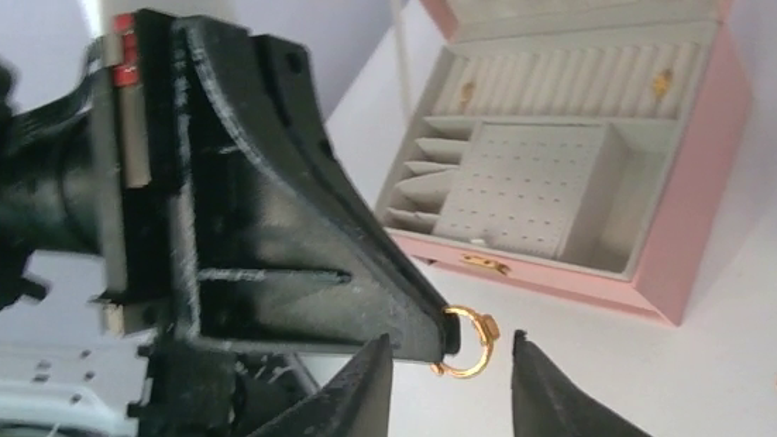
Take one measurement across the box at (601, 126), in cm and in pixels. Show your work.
Real span ≈ 24.2 cm
Opposite edges: (416, 113), (741, 136)
Span in pixels = √((741 - 416)² + (136 - 113)²) = 326 px
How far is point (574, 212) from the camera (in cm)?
37.2
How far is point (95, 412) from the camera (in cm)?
43.2
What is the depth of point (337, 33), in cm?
73.0
